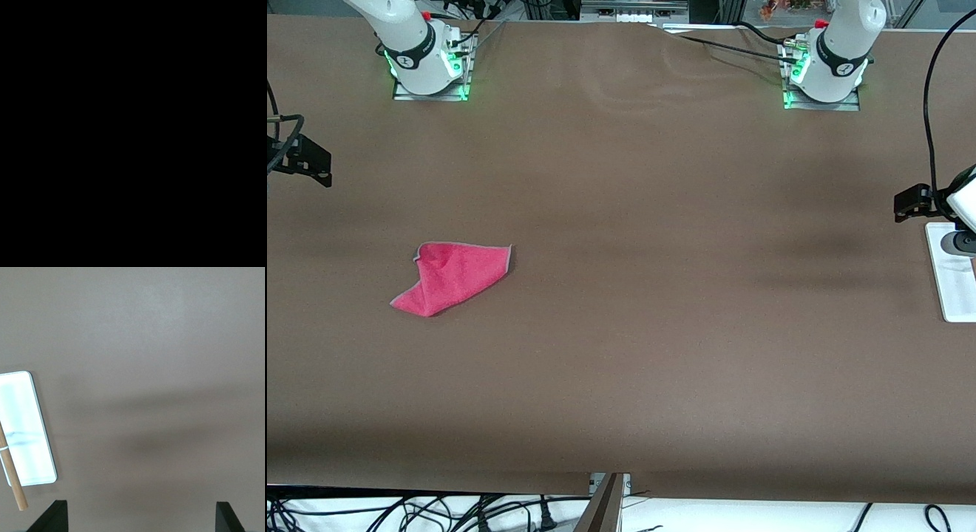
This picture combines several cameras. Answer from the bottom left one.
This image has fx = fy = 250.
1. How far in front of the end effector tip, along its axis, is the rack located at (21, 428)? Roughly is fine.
0.34 meters
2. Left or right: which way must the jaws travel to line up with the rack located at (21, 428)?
Left
